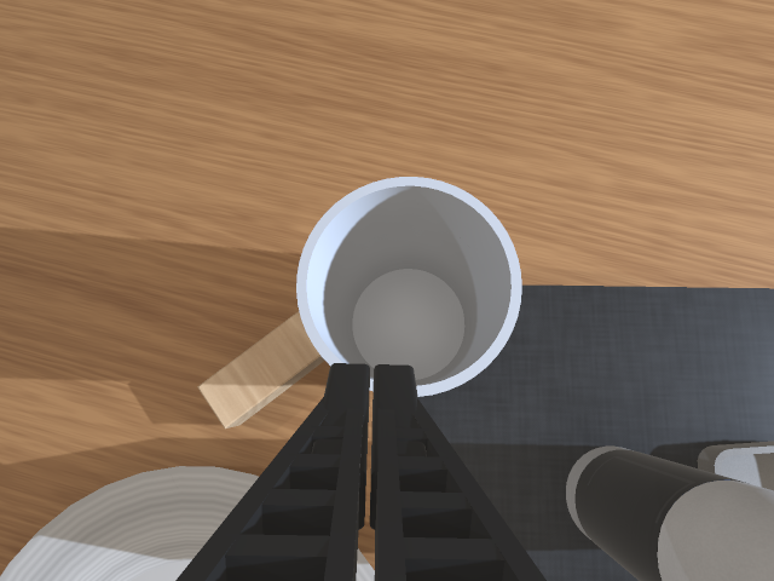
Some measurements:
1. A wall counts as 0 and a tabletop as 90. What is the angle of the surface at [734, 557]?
22 deg
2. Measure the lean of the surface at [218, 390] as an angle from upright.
90 deg
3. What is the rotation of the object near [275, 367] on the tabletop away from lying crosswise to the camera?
37 deg
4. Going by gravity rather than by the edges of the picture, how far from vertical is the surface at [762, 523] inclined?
21 deg
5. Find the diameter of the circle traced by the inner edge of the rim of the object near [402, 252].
2.8 in
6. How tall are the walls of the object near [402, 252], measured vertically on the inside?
4.4 in
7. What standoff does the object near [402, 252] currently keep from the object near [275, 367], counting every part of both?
0.3 in
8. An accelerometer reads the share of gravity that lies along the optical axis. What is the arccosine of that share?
12 deg
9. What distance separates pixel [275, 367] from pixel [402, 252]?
3.6 in
